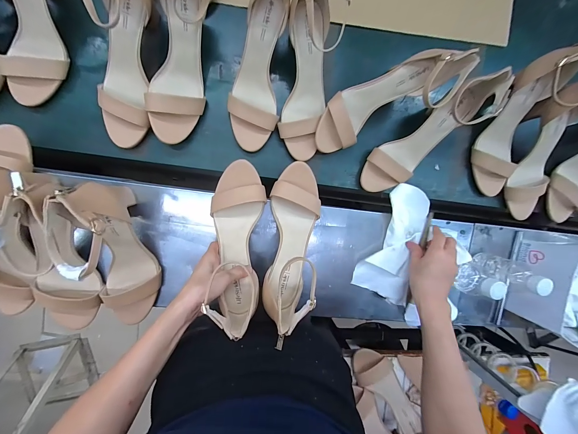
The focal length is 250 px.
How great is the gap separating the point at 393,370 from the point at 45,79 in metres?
0.94

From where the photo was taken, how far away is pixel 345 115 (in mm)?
494

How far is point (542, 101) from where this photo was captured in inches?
20.67

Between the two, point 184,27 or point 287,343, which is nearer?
point 287,343

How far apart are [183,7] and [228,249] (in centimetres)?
40.7

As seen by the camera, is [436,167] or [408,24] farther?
[408,24]

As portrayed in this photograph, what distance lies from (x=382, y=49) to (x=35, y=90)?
69.3 cm

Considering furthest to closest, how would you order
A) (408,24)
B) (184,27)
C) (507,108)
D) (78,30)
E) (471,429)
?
1. (408,24)
2. (507,108)
3. (78,30)
4. (184,27)
5. (471,429)

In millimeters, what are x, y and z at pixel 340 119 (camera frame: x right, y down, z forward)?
(102, -190, 498)

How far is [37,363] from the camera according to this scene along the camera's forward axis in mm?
1264

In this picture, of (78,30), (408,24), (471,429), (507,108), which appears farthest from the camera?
(408,24)

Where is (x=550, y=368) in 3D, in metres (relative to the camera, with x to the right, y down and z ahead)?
(0.738, 0.429, 0.719)

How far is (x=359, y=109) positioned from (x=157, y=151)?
1.332 feet

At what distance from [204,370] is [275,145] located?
0.41m

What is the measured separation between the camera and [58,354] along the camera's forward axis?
1291 mm

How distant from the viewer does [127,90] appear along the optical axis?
0.46 m

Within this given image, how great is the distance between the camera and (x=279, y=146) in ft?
1.73

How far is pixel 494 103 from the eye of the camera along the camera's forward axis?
16.84 inches

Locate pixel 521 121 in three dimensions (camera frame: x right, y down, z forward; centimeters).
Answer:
(52.2, -21.6, 57.2)

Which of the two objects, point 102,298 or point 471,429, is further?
point 102,298

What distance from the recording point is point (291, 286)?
17.06 inches

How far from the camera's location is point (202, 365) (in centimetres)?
32.2

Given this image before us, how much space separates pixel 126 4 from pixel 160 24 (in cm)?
9.3
